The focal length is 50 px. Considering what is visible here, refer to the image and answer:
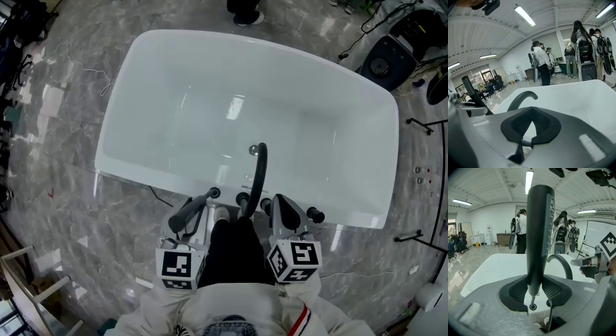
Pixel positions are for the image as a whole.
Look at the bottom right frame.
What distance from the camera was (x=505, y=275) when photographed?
451 mm

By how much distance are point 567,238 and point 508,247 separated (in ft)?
8.802

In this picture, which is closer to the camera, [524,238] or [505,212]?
[524,238]

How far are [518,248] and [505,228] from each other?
7.304ft

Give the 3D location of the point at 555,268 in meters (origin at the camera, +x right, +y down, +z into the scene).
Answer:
(0.344, 0.245, 0.682)

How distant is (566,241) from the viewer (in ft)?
3.590

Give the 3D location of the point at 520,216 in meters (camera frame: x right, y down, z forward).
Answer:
(-0.278, -0.854, 1.034)

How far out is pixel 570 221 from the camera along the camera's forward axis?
1.261 metres

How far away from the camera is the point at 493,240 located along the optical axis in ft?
9.232

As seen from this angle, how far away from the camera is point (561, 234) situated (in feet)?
3.491

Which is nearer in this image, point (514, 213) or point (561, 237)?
point (561, 237)

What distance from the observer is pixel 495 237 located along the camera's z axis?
9.093ft

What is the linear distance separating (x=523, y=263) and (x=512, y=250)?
1779 mm

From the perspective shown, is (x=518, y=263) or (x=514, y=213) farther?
(x=514, y=213)

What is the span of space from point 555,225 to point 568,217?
3642mm

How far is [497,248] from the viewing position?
2309mm

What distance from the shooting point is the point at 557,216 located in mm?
2837
